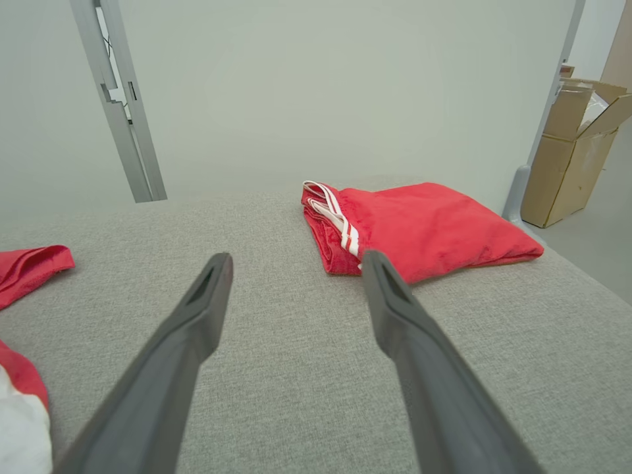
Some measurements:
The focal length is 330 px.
How far away does the cardboard box at (582, 145) sit from the point where this was shot? Answer in a sentence.
The picture puts the cardboard box at (582, 145) at a depth of 97.6 cm.
Which sits closer to the camera, the spot at (82, 157) or the spot at (627, 408), in this frame? Answer in a sentence.
Of the two, the spot at (82, 157) and the spot at (627, 408), the one nearest the camera is the spot at (627, 408).
From the camera's point of view, is the spot at (136, 403) or the spot at (225, 273) farther away? Answer in a sentence.
Out of the spot at (225, 273) and the spot at (136, 403), the one further from the camera is the spot at (225, 273).
Please tell me the depth of the spot at (376, 108) as seen from the camera. Answer in a sentence.
The picture puts the spot at (376, 108) at a depth of 75.2 cm.
Which is the closer of the two, the spot at (571, 390) or the spot at (37, 243)? Answer in a sentence.
In the depth comparison of the spot at (571, 390) and the spot at (37, 243), the closer one is the spot at (571, 390).
